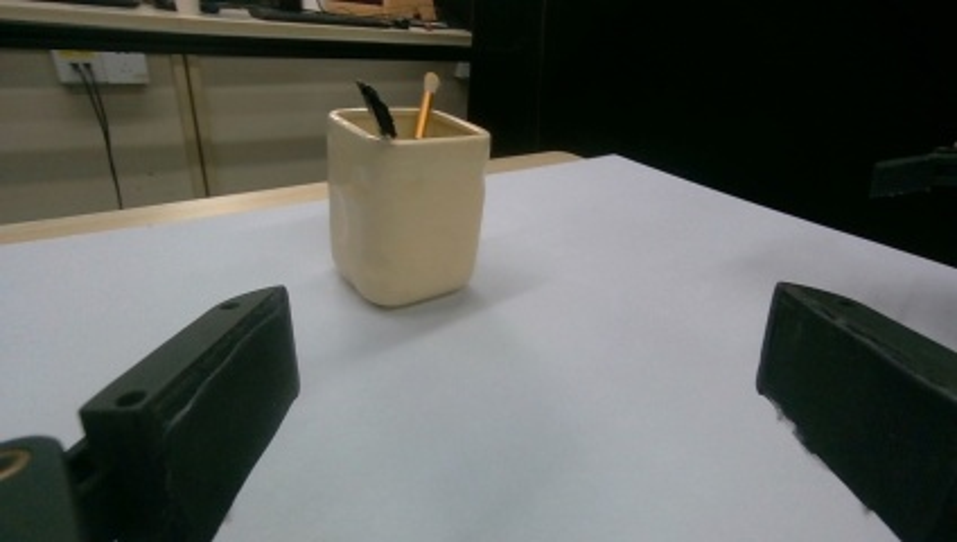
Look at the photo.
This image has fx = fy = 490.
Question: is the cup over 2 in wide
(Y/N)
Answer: Y

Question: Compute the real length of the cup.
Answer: 5.3 in

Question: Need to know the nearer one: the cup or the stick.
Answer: the cup

